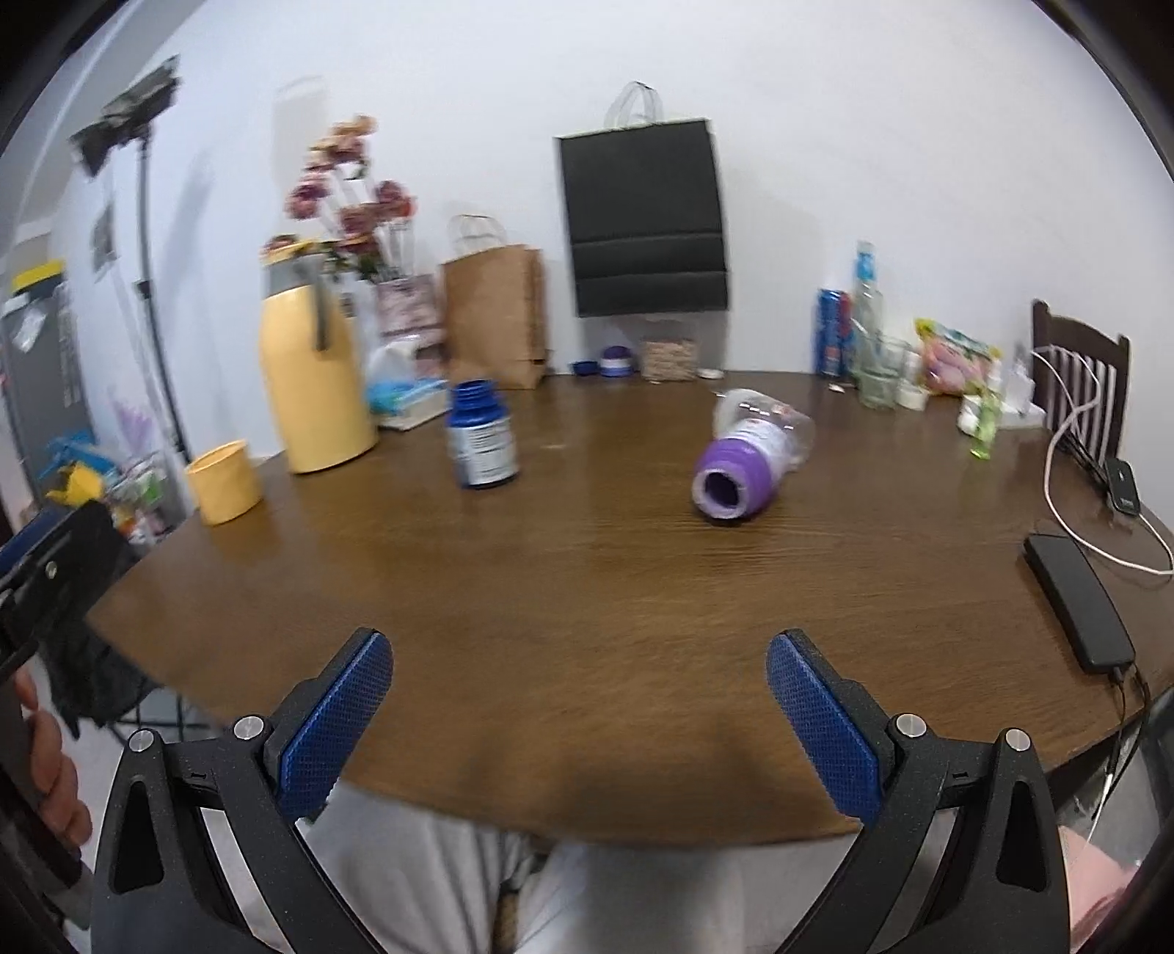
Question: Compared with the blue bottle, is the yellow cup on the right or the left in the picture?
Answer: left

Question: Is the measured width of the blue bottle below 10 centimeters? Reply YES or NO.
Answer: YES

